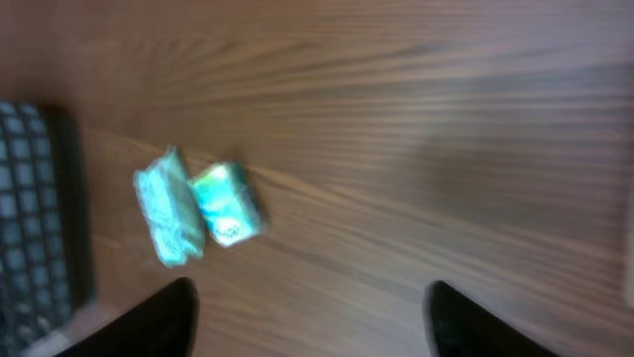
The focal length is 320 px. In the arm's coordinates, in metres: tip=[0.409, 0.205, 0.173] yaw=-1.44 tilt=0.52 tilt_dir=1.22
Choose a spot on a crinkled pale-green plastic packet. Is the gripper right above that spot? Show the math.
Crinkled pale-green plastic packet: at (161, 186)
Spot straight below the gripper: (419, 183)
Gap right in the image ~ -0.278 m
Gap up in the image ~ -0.029 m
Image right, in the arm's axes = (cos(yaw), sin(yaw)) = (cos(-1.44), sin(-1.44)) = (0.130, -0.991)
Image up, in the arm's axes = (-sin(yaw), cos(yaw)) = (0.991, 0.130)
Move = gap right * image right + gap up * image up = -0.278 * (0.130, -0.991) + (-0.029) * (0.991, 0.130) = (-0.065, 0.272) m
Goal = tip + move = (0.409, 0.205) + (-0.065, 0.272) = (0.344, 0.477) m
Length of the move = sqrt((-0.065)**2 + 0.272**2) = 0.280 m
Lined up (within 0.02 m)? 0.280 >= 0.02, so no
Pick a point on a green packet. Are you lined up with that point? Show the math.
Green packet: at (223, 193)
Spot straight below the gripper: (419, 183)
Gap right in the image ~ -0.185 m
Gap up in the image ~ -0.026 m
Image right, in the arm's axes = (cos(yaw), sin(yaw)) = (cos(-1.44), sin(-1.44)) = (0.130, -0.991)
Image up, in the arm's axes = (-sin(yaw), cos(yaw)) = (0.991, 0.130)
Move = gap right * image right + gap up * image up = -0.185 * (0.130, -0.991) + (-0.026) * (0.991, 0.130) = (-0.050, 0.180) m
Goal = tip + move = (0.409, 0.205) + (-0.050, 0.180) = (0.359, 0.385) m
Length of the move = sqrt((-0.050)**2 + 0.180**2) = 0.187 m
Lined up (within 0.02 m)? 0.187 >= 0.02, so no
